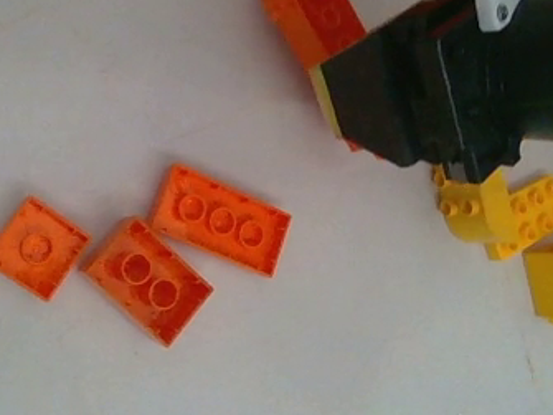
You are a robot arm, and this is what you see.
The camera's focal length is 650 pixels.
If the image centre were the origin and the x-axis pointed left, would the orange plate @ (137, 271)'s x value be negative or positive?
positive
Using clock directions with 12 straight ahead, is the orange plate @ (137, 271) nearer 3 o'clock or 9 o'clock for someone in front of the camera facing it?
3 o'clock
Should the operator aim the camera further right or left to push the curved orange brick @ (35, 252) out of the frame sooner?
right
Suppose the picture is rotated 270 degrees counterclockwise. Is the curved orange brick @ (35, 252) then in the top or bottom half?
top
